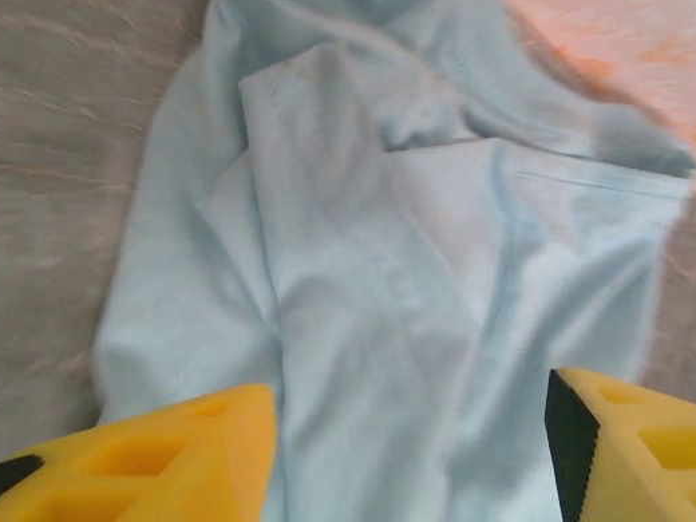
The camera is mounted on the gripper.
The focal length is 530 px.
the rumpled cloth seen at 383,228 separation from fingertips (cm) = 7.5
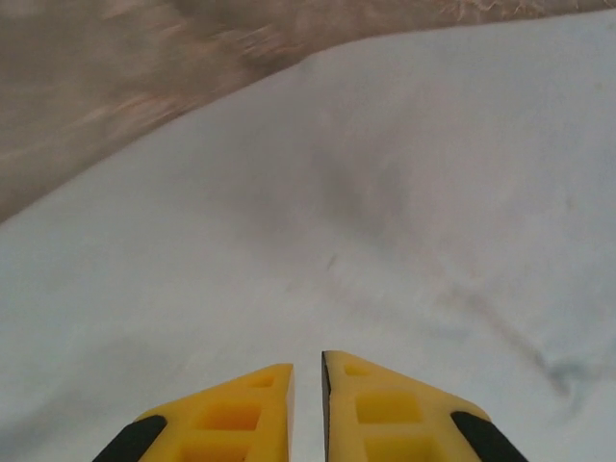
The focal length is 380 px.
the pale cloth seen at 385,192 separation from fingertips (cm) = 7.0
